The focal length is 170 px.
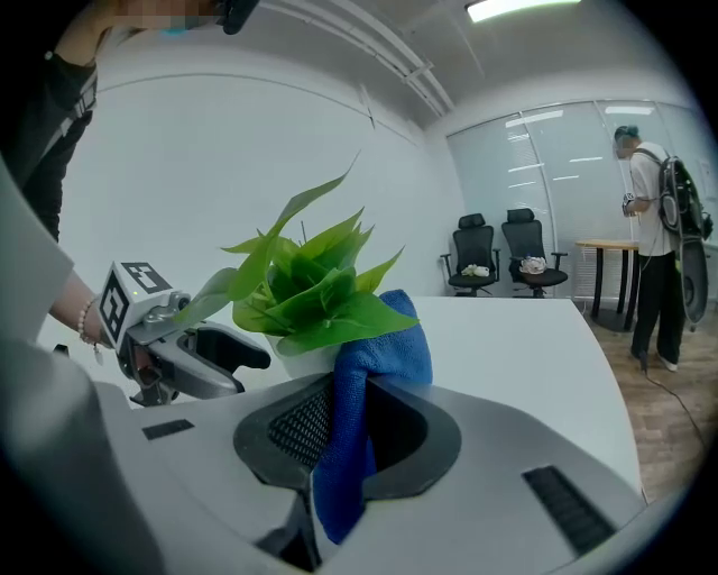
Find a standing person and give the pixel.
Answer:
(655,247)

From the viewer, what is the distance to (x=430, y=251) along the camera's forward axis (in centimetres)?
167.7

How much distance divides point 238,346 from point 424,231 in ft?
5.77

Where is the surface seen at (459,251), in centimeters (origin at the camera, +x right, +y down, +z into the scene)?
(128.1, -46.3, 193.9)

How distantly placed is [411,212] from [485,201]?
47.11 inches

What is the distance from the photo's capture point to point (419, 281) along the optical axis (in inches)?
59.76

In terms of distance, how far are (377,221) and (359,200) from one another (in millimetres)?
198

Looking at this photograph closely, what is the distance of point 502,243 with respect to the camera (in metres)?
1.70

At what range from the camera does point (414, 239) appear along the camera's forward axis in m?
1.47

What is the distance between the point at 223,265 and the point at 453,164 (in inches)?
104.82

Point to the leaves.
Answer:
(314, 297)

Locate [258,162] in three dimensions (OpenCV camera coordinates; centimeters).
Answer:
(-47.0, -59.3, 62.9)

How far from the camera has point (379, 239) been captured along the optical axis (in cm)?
115.7

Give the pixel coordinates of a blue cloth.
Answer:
(375, 361)

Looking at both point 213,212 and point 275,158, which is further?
point 275,158

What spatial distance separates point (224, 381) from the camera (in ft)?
0.36

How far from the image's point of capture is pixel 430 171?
5.926 ft

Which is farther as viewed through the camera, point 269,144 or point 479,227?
point 479,227

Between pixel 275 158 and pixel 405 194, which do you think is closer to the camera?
pixel 275 158

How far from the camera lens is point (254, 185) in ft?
2.06
